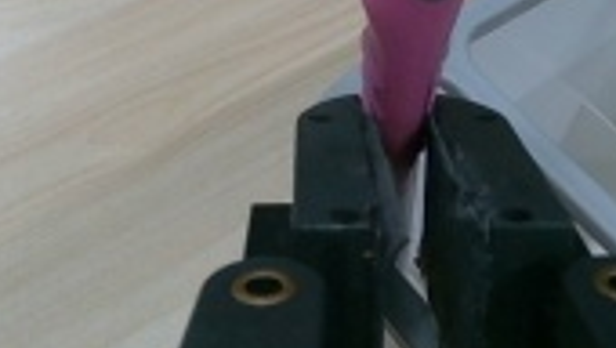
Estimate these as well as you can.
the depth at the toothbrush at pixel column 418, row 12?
88 mm
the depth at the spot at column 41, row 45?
271 mm
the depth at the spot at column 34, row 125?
254 mm
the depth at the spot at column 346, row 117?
104 mm
